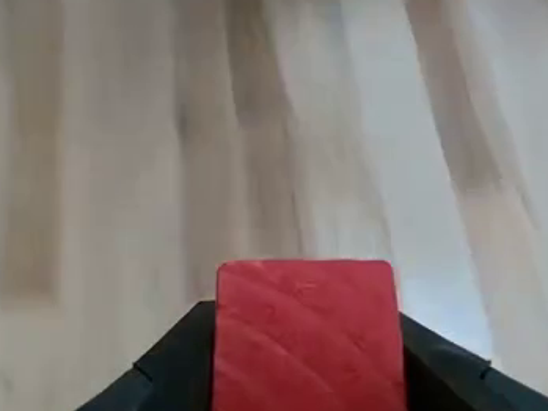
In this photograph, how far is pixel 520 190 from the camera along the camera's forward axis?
1.051ft

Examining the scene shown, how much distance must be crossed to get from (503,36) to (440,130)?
8.7cm

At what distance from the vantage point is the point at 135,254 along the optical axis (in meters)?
0.33

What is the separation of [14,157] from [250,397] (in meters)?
0.36

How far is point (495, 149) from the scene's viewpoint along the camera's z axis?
333 millimetres

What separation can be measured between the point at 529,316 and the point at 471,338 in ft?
0.11

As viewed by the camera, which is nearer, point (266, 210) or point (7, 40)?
point (266, 210)

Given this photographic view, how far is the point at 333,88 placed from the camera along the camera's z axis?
1.199 ft

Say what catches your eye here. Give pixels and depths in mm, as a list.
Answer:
- red block (306, 352): 80 mm

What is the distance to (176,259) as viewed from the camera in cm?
32.7

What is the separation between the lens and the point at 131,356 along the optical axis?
30.5 centimetres

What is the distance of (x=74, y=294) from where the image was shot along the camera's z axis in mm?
325

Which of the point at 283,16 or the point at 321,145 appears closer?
the point at 321,145

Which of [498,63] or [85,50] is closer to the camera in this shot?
[498,63]

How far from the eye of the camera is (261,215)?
1.092 feet

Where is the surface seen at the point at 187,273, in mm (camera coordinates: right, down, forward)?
(-56, 44, 322)

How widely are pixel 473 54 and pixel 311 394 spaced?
341 millimetres

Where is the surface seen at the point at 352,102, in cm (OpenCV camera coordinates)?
(5.3, -7.0, 35.9)
